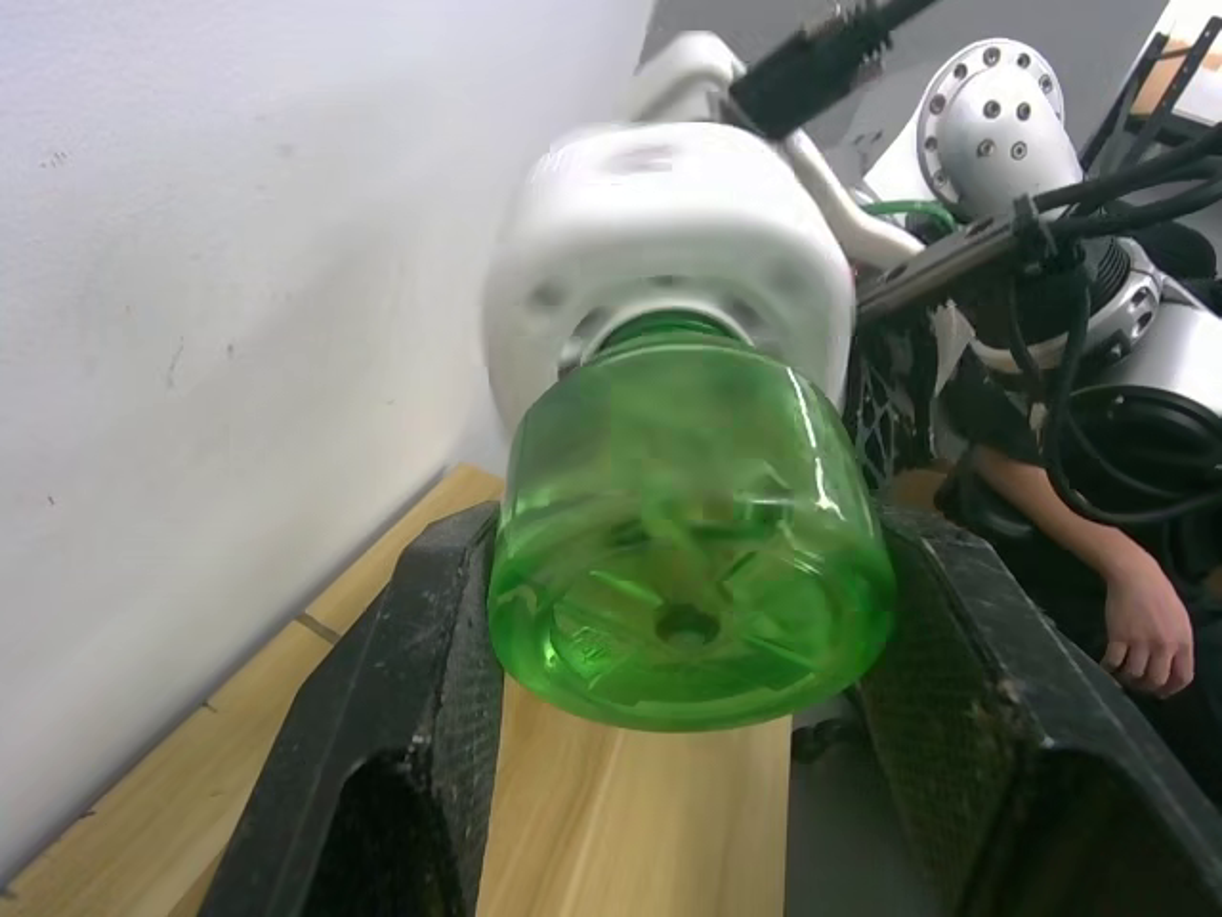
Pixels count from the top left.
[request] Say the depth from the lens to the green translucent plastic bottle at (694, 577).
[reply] The camera is 7.4 cm from the green translucent plastic bottle at (694, 577).
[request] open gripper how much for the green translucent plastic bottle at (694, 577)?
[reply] Approximately 3.9 cm.
